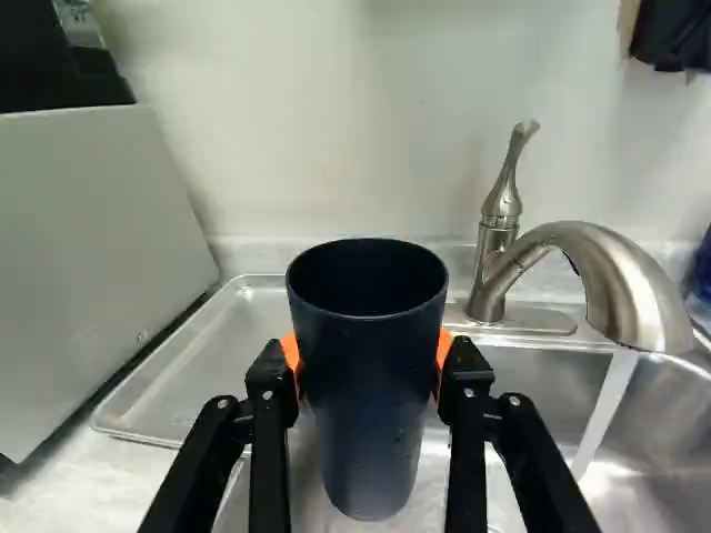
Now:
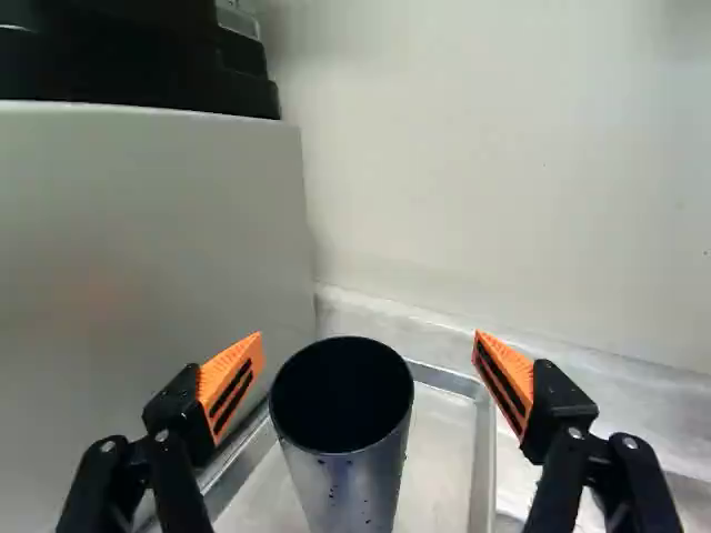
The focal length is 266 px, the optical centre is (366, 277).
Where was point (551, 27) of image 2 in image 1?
[307, 24]
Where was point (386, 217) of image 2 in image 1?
[247, 170]
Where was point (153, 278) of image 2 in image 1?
[62, 219]
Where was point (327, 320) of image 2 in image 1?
[226, 262]
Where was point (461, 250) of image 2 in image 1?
[304, 187]
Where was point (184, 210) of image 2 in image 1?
[73, 174]
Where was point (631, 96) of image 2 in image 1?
[364, 67]
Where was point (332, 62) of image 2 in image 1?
[172, 54]
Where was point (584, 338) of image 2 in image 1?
[391, 231]
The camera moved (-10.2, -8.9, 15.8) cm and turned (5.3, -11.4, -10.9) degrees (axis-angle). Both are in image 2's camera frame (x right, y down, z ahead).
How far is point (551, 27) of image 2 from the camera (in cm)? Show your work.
Match in image 1: (307, 24)
Lens distortion: too large to triangulate
Estimated depth ≈ 21.9 cm
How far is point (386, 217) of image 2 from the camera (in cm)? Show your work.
Match in image 1: (247, 170)
Lens distortion: small
Corrected for the turn = (247, 170) rotated by (-5.3, 11.4, 10.9) degrees = (326, 189)
Disparity in x = 326 - 386 = -60 px
Pixels from centre = 326 - 366 = -40 px
Depth = (focal length × move right - pixels from centre × move ahead) / disparity = (266 × (-10.2) - (-40) × 15.8) / (-60) = (-2713.2 - (-632)) / (-60) = -2081.2 / (-60) = 34.7 cm
